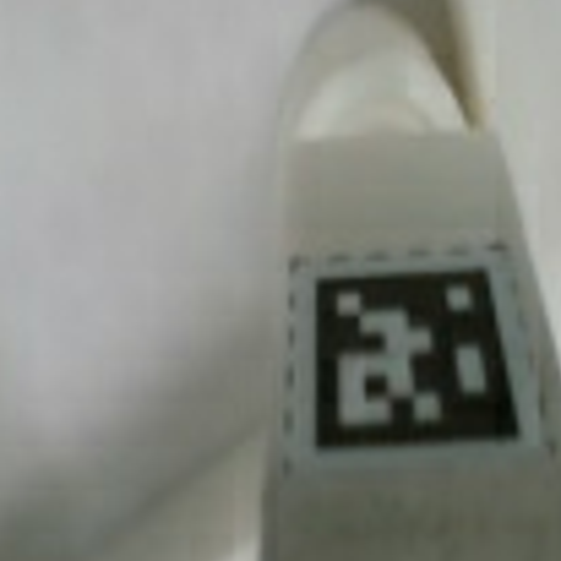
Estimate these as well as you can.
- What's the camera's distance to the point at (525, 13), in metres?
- 0.127 metres.
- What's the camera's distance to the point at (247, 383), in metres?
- 0.165 metres.
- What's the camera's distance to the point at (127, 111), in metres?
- 0.157 metres.
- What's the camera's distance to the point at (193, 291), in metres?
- 0.162 metres.
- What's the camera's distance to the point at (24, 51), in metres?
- 0.155 metres.
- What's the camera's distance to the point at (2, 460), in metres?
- 0.169 metres.
